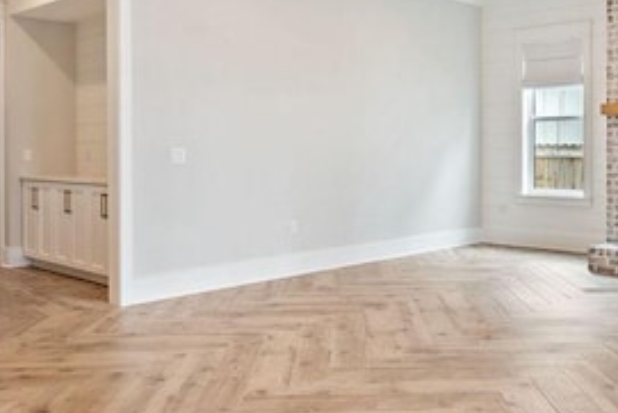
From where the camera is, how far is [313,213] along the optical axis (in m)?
6.58

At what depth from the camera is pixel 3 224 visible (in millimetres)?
7388

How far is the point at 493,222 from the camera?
324 inches

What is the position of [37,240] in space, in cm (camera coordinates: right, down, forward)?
(-249, 30, 706)

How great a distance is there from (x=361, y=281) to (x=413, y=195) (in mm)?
1756

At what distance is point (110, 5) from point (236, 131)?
1.35 metres

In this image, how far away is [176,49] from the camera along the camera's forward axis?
554 centimetres

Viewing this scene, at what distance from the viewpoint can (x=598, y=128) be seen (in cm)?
716

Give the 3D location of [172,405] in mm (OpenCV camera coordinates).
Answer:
(-588, 868, 3332)

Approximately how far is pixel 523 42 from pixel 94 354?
18.9ft

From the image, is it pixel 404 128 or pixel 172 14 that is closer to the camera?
pixel 172 14

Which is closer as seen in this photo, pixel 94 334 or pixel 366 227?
pixel 94 334

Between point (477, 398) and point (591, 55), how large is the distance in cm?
510

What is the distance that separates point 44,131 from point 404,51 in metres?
3.74

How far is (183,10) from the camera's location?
5.56 metres

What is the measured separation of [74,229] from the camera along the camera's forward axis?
651 cm

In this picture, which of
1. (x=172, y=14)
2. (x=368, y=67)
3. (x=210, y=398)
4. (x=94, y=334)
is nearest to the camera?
(x=210, y=398)

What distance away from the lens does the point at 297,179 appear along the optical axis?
642 centimetres

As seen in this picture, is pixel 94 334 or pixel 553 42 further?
pixel 553 42

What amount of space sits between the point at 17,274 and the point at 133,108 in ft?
7.88

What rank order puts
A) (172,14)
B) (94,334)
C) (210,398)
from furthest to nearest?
(172,14)
(94,334)
(210,398)

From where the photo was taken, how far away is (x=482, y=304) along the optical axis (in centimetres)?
515

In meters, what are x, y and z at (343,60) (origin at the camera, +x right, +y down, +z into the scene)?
(0.34, -1.38, 6.73)
